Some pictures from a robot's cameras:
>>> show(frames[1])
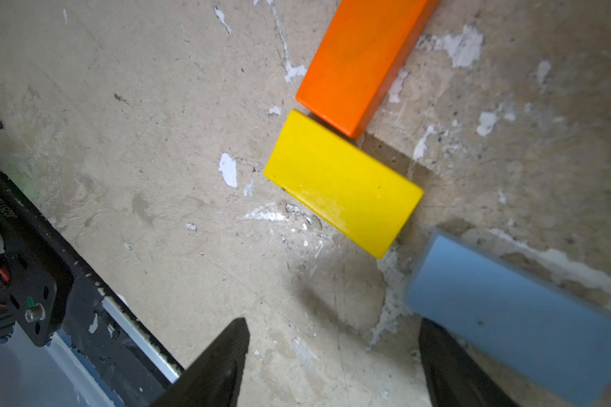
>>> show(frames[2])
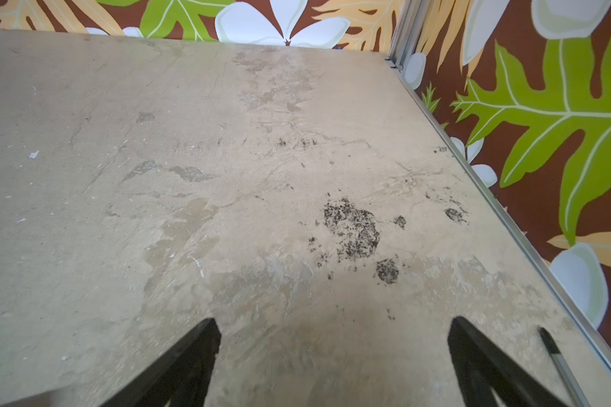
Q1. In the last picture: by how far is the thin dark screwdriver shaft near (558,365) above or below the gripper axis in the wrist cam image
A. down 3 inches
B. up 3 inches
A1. A

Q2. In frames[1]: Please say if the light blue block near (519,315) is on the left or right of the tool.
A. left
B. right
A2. B

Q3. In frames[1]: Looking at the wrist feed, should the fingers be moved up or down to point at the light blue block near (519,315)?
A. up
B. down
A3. A

